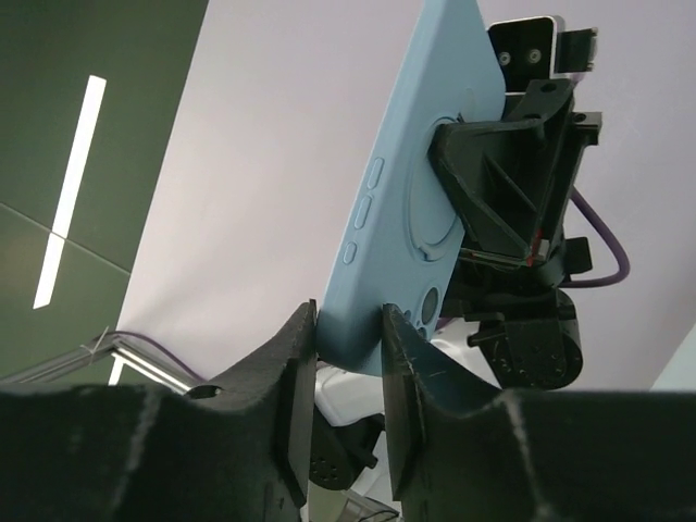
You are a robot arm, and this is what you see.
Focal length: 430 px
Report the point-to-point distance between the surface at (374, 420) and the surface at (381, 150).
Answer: about 38.7 centimeters
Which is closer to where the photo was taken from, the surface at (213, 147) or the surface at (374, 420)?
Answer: the surface at (374, 420)
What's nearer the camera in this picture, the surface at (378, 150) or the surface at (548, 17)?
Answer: the surface at (378, 150)
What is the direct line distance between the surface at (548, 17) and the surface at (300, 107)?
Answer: about 52.0 centimeters
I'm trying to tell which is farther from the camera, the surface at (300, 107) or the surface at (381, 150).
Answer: the surface at (300, 107)
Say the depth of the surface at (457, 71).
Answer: about 16.4 centimeters
